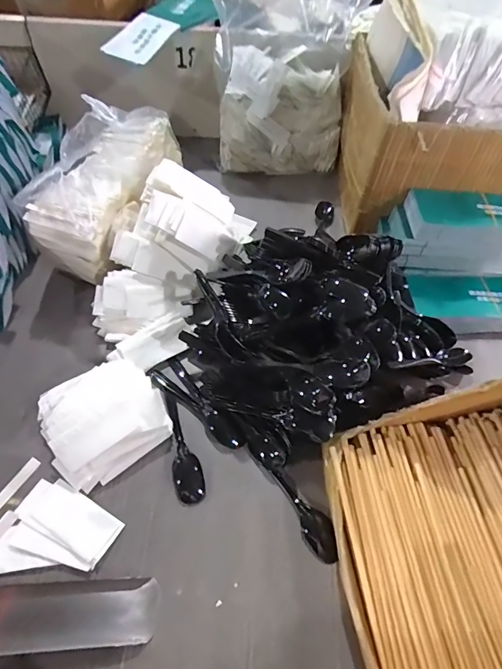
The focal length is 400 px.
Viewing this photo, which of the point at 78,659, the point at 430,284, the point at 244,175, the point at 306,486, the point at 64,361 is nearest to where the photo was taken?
the point at 78,659

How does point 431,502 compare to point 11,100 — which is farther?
point 11,100

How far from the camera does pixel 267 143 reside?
0.762 meters

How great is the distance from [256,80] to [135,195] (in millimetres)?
306

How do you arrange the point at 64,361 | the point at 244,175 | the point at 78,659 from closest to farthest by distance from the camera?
the point at 78,659, the point at 64,361, the point at 244,175

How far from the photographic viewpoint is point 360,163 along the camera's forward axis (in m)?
0.629

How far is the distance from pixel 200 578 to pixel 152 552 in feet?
0.191

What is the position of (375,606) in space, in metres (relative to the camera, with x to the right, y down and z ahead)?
(0.115, 0.252, 0.377)

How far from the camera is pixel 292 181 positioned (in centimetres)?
82.5

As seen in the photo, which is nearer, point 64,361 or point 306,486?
point 306,486

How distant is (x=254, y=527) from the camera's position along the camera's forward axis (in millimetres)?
450

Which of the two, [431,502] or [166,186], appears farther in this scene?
[166,186]

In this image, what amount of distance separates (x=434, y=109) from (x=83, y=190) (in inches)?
19.12

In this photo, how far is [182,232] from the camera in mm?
555

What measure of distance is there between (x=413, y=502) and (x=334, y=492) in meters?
0.082

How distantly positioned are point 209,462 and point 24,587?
21.7 cm

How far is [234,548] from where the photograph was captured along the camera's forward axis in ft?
1.431

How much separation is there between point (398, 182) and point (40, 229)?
521mm

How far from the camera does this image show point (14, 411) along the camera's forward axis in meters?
0.507

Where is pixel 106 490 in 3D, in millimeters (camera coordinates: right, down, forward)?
(-166, 178, 464)

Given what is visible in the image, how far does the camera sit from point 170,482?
18.64 inches

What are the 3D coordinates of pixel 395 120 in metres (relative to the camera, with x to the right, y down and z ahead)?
(0.191, -0.284, 0.535)

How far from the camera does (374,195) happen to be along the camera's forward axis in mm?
626
